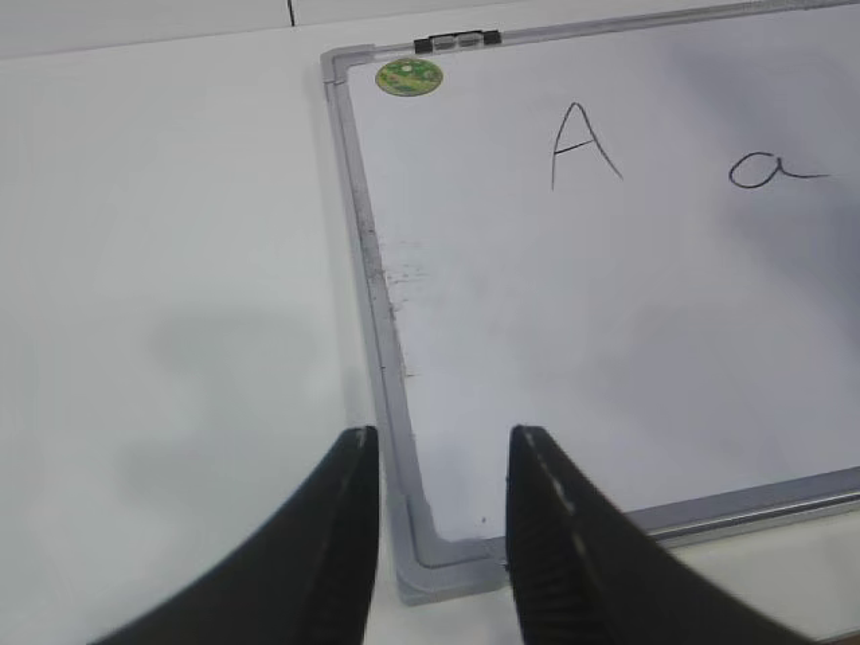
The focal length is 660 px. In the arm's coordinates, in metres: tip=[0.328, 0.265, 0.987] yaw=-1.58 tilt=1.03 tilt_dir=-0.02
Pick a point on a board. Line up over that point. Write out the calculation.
Board: at (610, 234)
Spot straight below the gripper: below the picture
Error right in the picture ≈ 0.120 m
Error up in the picture ≈ 0.261 m
Picture right, in the arm's axes = (cos(yaw), sin(yaw)) = (cos(-1.58), sin(-1.58)) = (-0.009, -1.000)
Picture up, in the arm's axes = (-sin(yaw), cos(yaw)) = (1.000, -0.009)
Move = error right * picture right + error up * picture up = 0.120 * (-0.009, -1.000) + 0.261 * (1.000, -0.009) = (0.260, -0.122) m
New position = tip + move = (0.328, 0.265) + (0.260, -0.122) = (0.588, 0.143) m
Distance to move = sqrt(0.260^2 + (-0.122)^2) = 0.287 m
Lined up before the move (within 0.02 m)? 0.287 >= 0.02, so no
